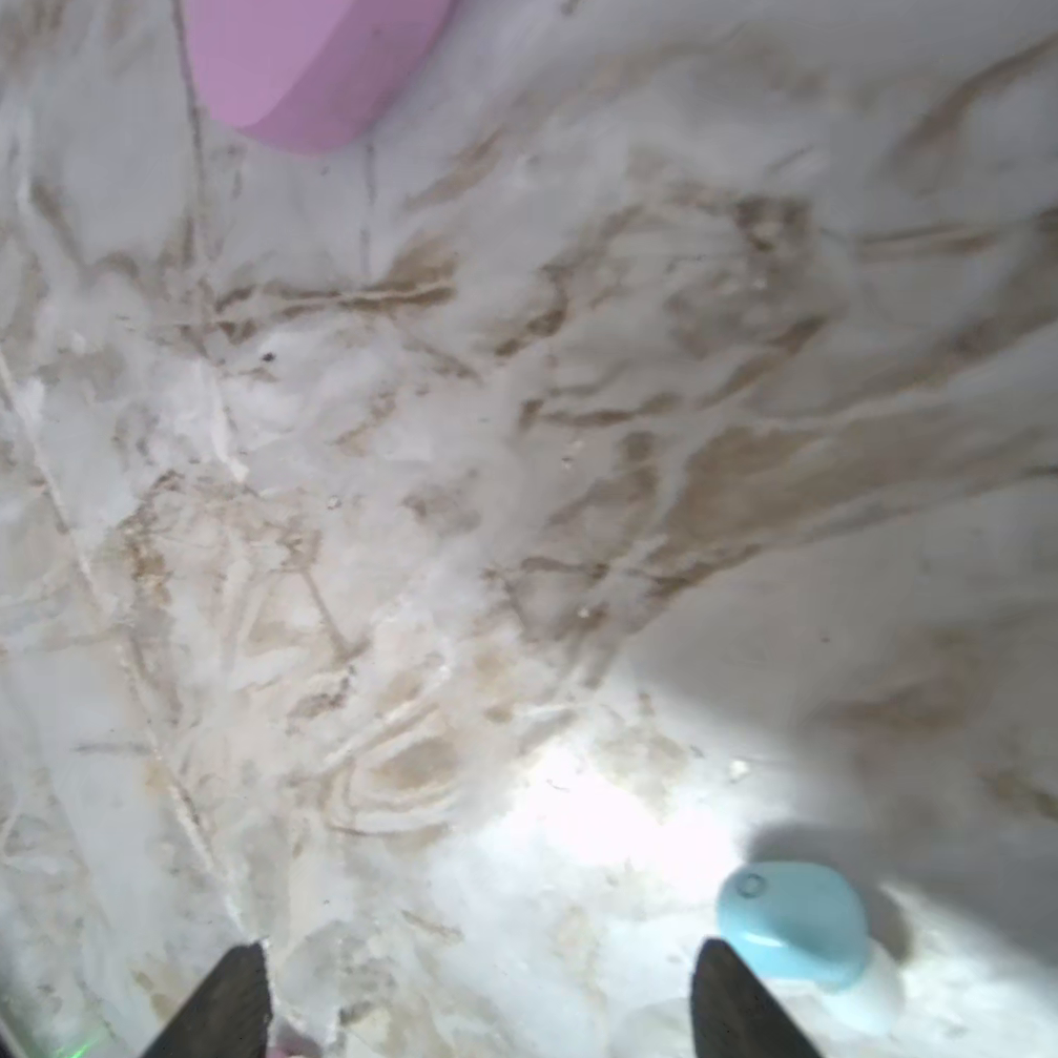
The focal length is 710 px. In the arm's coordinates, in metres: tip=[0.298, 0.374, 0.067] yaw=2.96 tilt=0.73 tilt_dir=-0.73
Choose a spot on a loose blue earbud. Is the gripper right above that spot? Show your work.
Loose blue earbud: at (790, 918)
Where the gripper would land: (635, 848)
Gap right in the picture ≈ 0.028 m
Gap up in the picture ≈ 0.001 m
Picture right, in the arm's axes = (cos(yaw), sin(yaw)) = (cos(2.96), sin(2.96)) = (-0.984, 0.181)
Picture up, in the arm's axes = (-sin(yaw), cos(yaw)) = (-0.181, -0.984)
Move = gap right × picture right + gap up × picture up = 0.028 × (-0.984, 0.181) + 0.001 × (-0.181, -0.984) = (-0.028, 0.004) m
Goal = tip + move = (0.298, 0.374) + (-0.028, 0.004) = (0.270, 0.378) m
Length of the move = √((-0.028)² + 0.004²) = 0.028 m
Lined up (within 0.02 m)? 0.028 ≥ 0.02, so no
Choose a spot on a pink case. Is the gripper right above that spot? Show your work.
Pink case: at (318, 42)
Where the gripper would land: (635, 848)
Gap right in the picture ≈ -0.050 m
Gap up in the picture ≈ 0.134 m
Picture right, in the arm's axes = (cos(yaw), sin(yaw)) = (cos(2.96), sin(2.96)) = (-0.984, 0.181)
Picture up, in the arm's axes = (-sin(yaw), cos(yaw)) = (-0.181, -0.984)
Move = gap right × picture right + gap up × picture up = -0.050 × (-0.984, 0.181) + 0.134 × (-0.181, -0.984) = (0.025, -0.141) m
Goal = tip + move = (0.298, 0.374) + (0.025, -0.141) = (0.323, 0.233) m
Length of the move = √(0.025² + (-0.141)²) = 0.143 m
Lined up (within 0.02 m)? 0.143 ≥ 0.02, so no
